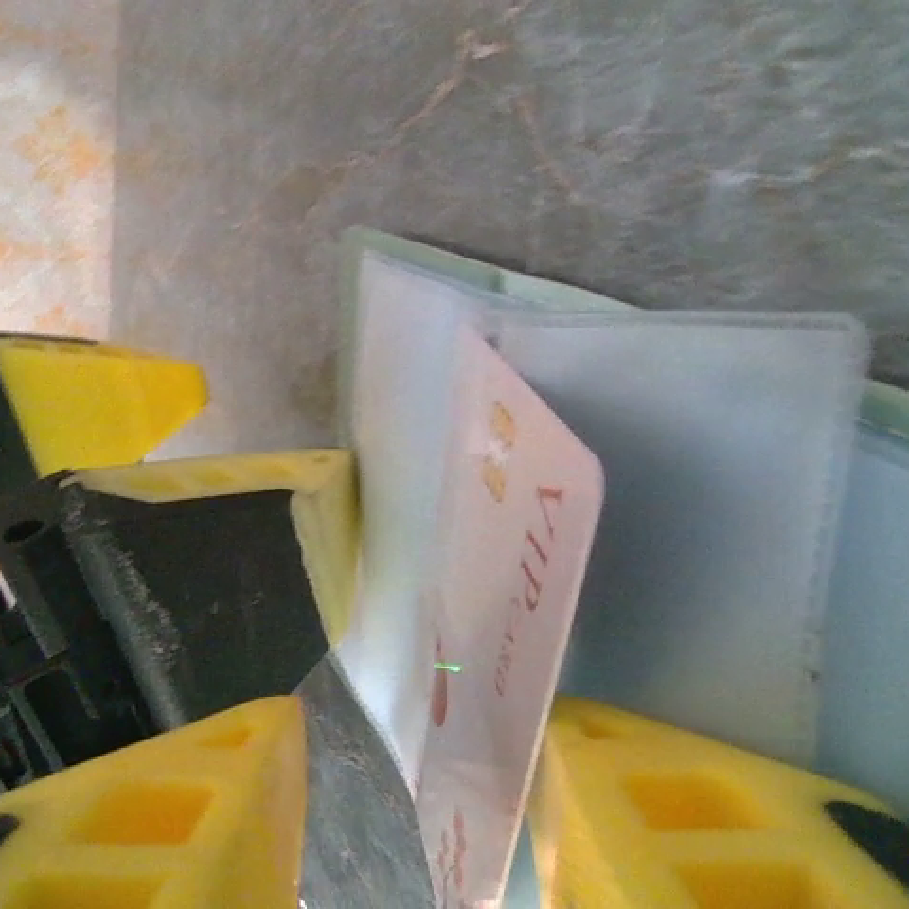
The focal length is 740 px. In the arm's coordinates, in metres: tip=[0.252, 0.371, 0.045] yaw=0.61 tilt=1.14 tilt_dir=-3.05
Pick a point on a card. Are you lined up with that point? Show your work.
Card: at (516, 569)
Where the gripper would land, going straight down: (478, 714)
Gap right in the image ≈ 0.009 m
Gap up in the image ≈ 0.020 m
Image right, in the arm's axes = (cos(yaw), sin(yaw)) = (cos(0.61), sin(0.61)) = (0.820, 0.573)
Image up, in the arm's axes = (-sin(yaw), cos(yaw)) = (-0.573, 0.820)
Move = gap right · image right + gap up · image up = 0.009 · (0.820, 0.573) + 0.020 · (-0.573, 0.820) = (-0.004, 0.022) m
Goal = tip + move = (0.252, 0.371) + (-0.004, 0.022) = (0.248, 0.393) m
Distance to move = √((-0.004)² + 0.022²) = 0.022 m
Lined up (within 0.02 m)? 0.022 ≥ 0.02, so no
